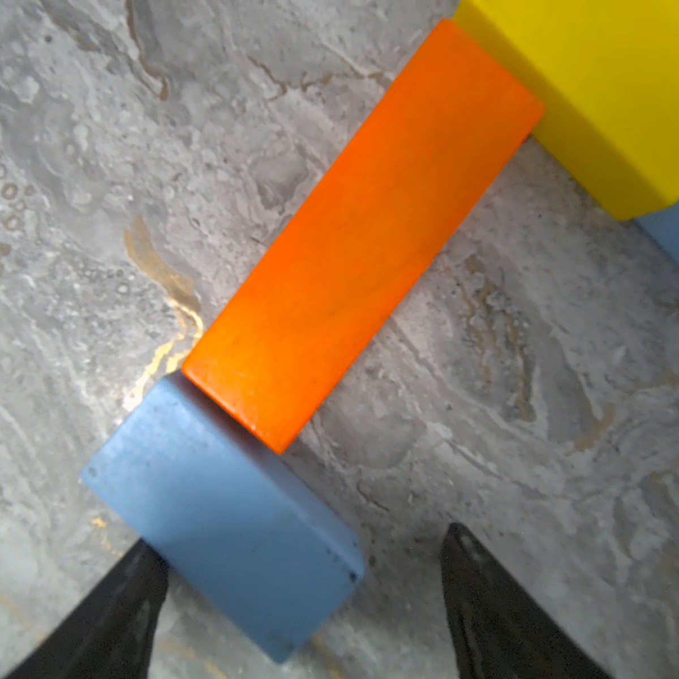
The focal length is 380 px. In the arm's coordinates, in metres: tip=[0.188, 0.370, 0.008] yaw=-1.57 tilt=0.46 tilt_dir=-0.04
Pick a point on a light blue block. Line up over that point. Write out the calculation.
Light blue block: at (230, 516)
Going straight down, the gripper lands at: (313, 550)
Gap right in the image ≈ -0.018 m
Gap up in the image ≈ 0.013 m
Image right, in the arm's axes = (cos(yaw), sin(yaw)) = (cos(-1.57), sin(-1.57)) = (0.001, -1.000)
Image up, in the arm's axes = (-sin(yaw), cos(yaw)) = (1.000, 0.001)
Move = gap right × image right + gap up × image up = -0.018 × (0.001, -1.000) + 0.013 × (1.000, 0.001) = (0.013, 0.018) m
Target = tip + move = (0.188, 0.370) + (0.013, 0.018) = (0.201, 0.388) m
Distance to move = √(0.013² + 0.018²) = 0.022 m
Lined up already (within 0.02 m)? 0.022 ≥ 0.02, so no
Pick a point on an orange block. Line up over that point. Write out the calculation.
Orange block: at (359, 235)
Going straight down, the gripper lands at: (313, 550)
Gap right in the image ≈ 0.009 m
Gap up in the image ≈ 0.070 m
Image right, in the arm's axes = (cos(yaw), sin(yaw)) = (cos(-1.57), sin(-1.57)) = (0.001, -1.000)
Image up, in the arm's axes = (-sin(yaw), cos(yaw)) = (1.000, 0.001)
Move = gap right × image right + gap up × image up = 0.009 × (0.001, -1.000) + 0.070 × (1.000, 0.001) = (0.070, -0.009) m
Target = tip + move = (0.188, 0.370) + (0.070, -0.009) = (0.258, 0.361) m
Distance to move = √(0.070² + (-0.009)²) = 0.071 m
Lined up already (within 0.02 m)? 0.071 ≥ 0.02, so no
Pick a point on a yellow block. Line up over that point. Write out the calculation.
Yellow block: at (623, 99)
Going straight down, the gripper lands at: (313, 550)
Gap right in the image ≈ 0.063 m
Gap up in the image ≈ 0.096 m
Image right, in the arm's axes = (cos(yaw), sin(yaw)) = (cos(-1.57), sin(-1.57)) = (0.001, -1.000)
Image up, in the arm's axes = (-sin(yaw), cos(yaw)) = (1.000, 0.001)
Move = gap right × image right + gap up × image up = 0.063 × (0.001, -1.000) + 0.096 × (1.000, 0.001) = (0.096, -0.063) m
Target = tip + move = (0.188, 0.370) + (0.096, -0.063) = (0.284, 0.307) m
Distance to move = √(0.096² + (-0.063)²) = 0.115 m
Lined up already (within 0.02 m)? 0.115 ≥ 0.02, so no
